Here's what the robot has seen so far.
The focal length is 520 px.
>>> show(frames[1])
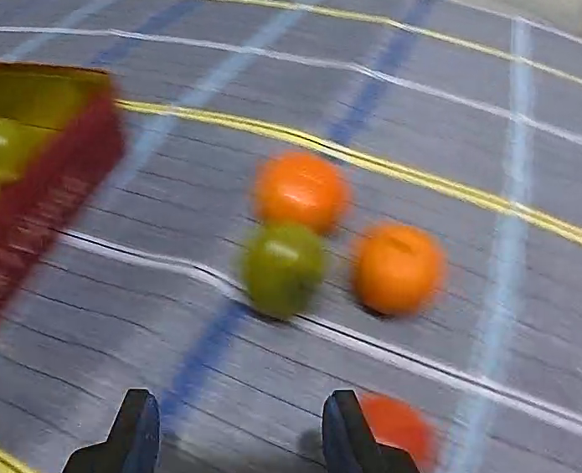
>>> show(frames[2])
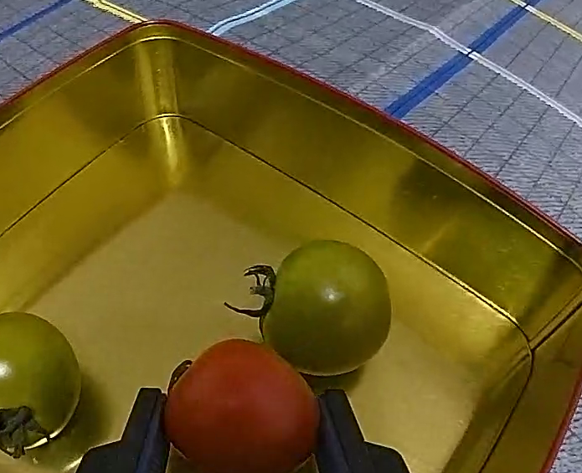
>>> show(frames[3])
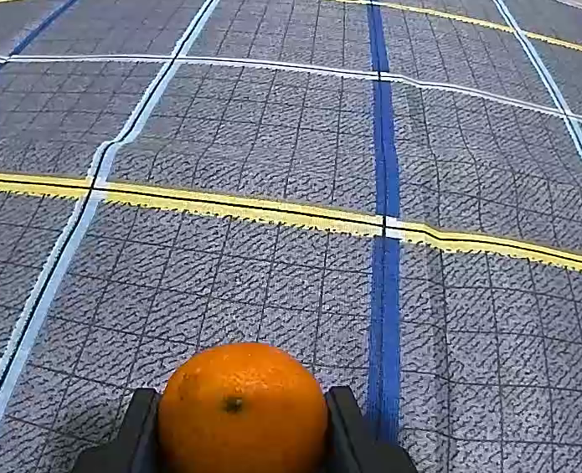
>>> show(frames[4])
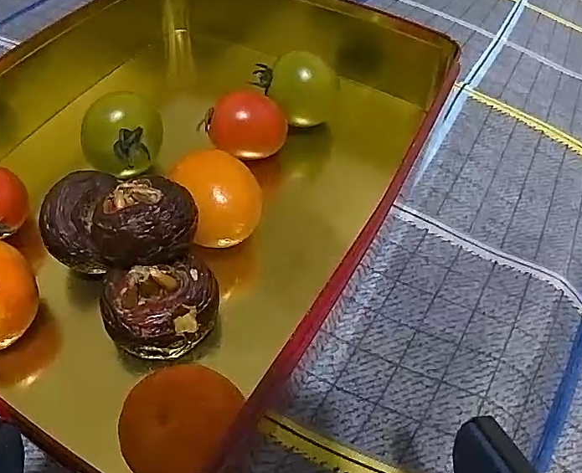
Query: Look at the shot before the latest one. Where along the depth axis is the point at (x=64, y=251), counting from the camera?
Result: 15.8 cm.
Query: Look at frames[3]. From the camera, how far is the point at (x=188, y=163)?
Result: 19.0 cm.
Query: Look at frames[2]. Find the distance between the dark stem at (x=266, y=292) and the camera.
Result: 13.4 cm.
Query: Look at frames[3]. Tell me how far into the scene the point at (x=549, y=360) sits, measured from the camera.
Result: 14.0 cm.
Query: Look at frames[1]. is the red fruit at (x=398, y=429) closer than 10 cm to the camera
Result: No.
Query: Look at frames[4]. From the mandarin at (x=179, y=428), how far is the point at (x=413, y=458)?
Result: 7.4 cm.
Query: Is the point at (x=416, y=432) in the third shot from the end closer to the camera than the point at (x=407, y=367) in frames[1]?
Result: Yes.
